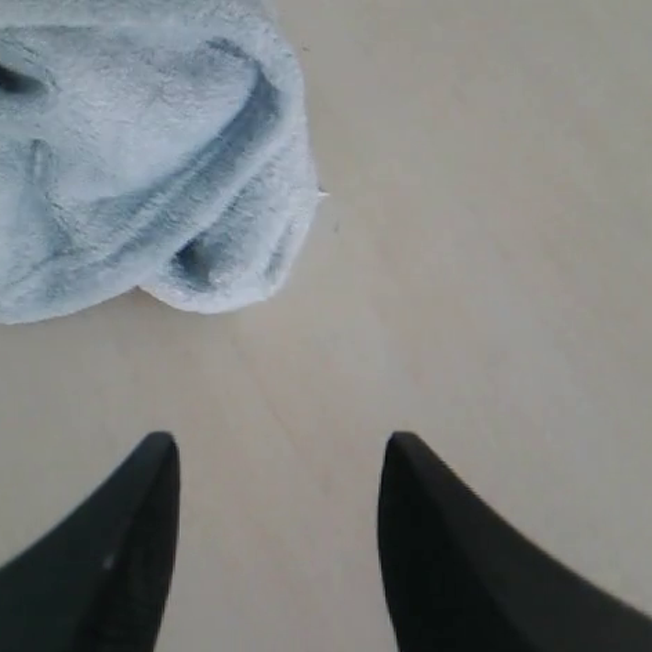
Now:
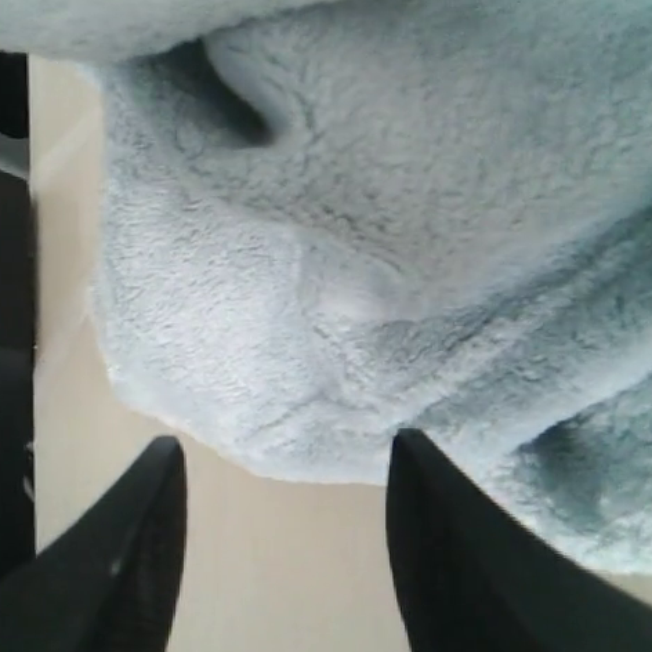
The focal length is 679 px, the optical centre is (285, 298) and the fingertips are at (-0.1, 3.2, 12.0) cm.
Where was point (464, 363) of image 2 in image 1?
[141, 218]
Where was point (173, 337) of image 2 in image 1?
out of view
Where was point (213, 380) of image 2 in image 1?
out of view
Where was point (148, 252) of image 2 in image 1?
out of view
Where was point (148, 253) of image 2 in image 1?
out of view
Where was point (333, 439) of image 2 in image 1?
[65, 280]
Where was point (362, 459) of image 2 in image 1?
[89, 282]
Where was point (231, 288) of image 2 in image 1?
out of view
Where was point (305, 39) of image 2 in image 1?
[45, 41]
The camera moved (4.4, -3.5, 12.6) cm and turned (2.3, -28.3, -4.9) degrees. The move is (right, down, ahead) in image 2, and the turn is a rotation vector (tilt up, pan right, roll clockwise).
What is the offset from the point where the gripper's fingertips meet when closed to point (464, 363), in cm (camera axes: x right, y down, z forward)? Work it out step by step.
In image 1: (141, 218)
Lens distortion: small
With the camera's turn undone = (141, 218) rotated by (-2.3, 28.3, 4.9) degrees = (490, 247)
Parallax in y = 247 - 363 = -116 px
Pixels from centre = 247 - 298 = -51 px
Depth = (focal length · move down - pixels from centre · move ahead) / parallax = (679 · (-3.5) - (-51) · 12.6) / (-116) = (-2376.5 - (-642.6)) / (-116) = -1733.9 / (-116) = 14.9 cm
Right of the camera = (x - centre x) · depth / focal length = (464 - 285) · 14.9 / 679 = 3.9 cm
Down from the camera = (y - centre y) · depth / focal length = (363 - 298) · 14.9 / 679 = 1.4 cm
Offset = (right, down, depth) - fingertips = (3.9, 1.4, 14.9) - (-0.1, 3.2, 12.0) = (4.0, -1.8, 2.9) cm
Between the fingers? no
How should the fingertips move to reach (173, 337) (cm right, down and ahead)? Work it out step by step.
In image 1: out of view, so can't triangulate
Depth by eye ≈ 19.2 cm
Right of the camera = (x - centre x) · depth / focal length = (173 - 285) · 19.2 / 679 = -3.2 cm
Down from the camera = (y - centre y) · depth / focal length = (337 - 298) · 19.2 / 679 = 1.1 cm
Offset = (right, down, depth) - fingertips = (-3.2, 1.1, 19.2) - (-0.1, 3.2, 12.0) = (-3.1, -2.1, 7.2) cm
Between the fingers? no
